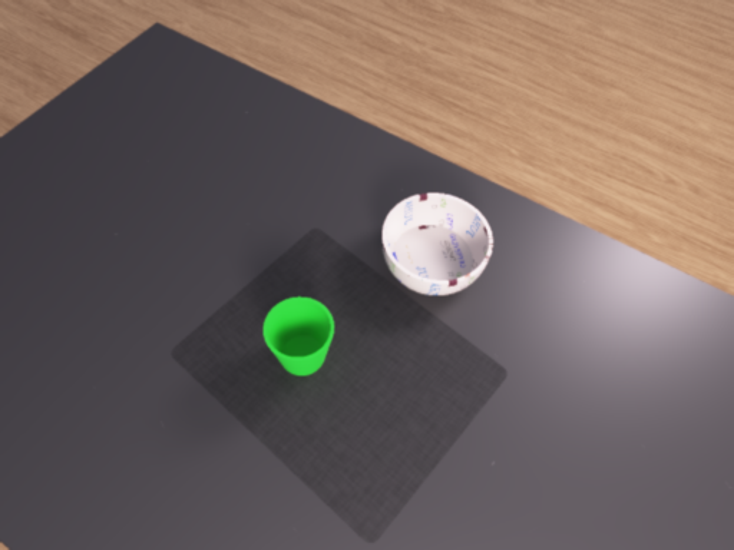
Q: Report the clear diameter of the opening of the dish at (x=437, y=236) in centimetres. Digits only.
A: 14.1
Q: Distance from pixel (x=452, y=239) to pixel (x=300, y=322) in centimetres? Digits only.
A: 26.2
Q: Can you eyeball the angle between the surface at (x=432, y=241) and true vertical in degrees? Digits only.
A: 90
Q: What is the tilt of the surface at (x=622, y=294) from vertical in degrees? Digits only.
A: 90
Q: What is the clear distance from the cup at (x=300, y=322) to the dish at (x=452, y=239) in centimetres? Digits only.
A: 12.0
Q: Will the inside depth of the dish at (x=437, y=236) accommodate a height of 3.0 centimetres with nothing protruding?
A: yes
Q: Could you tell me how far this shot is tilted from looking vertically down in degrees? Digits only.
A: 32
